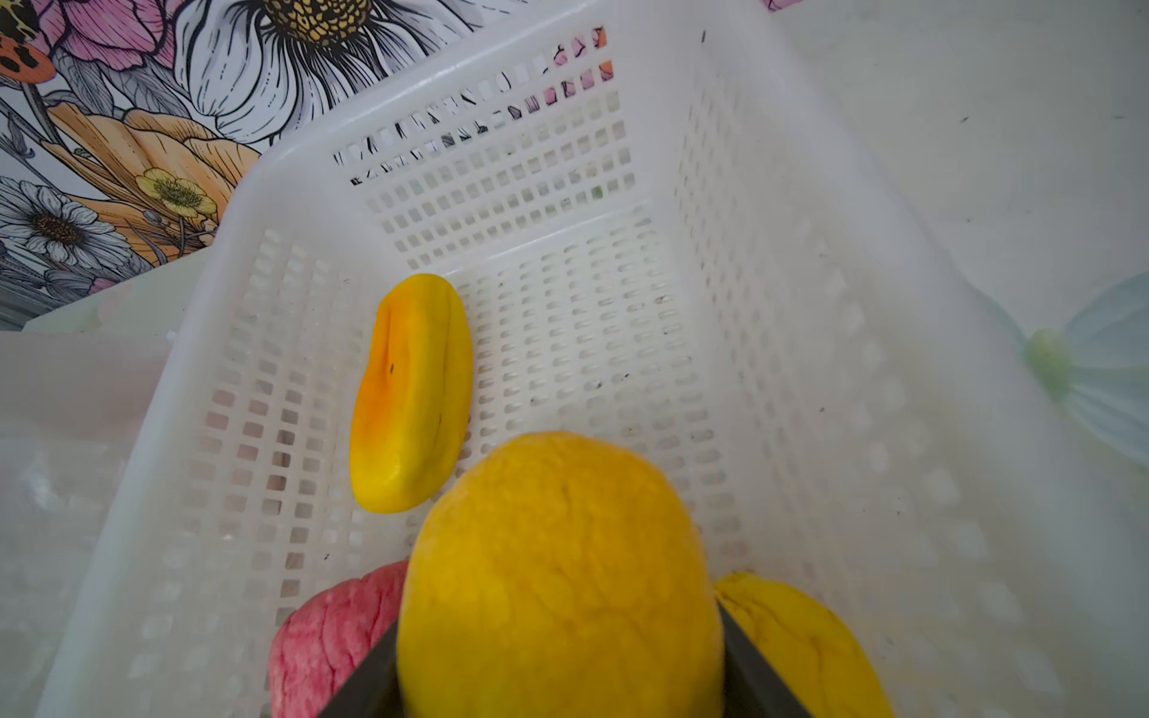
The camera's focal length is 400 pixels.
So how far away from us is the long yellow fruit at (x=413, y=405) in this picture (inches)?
about 7.6 inches
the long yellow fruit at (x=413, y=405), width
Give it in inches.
about 2.2 inches
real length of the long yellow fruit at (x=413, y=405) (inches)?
about 4.8 inches
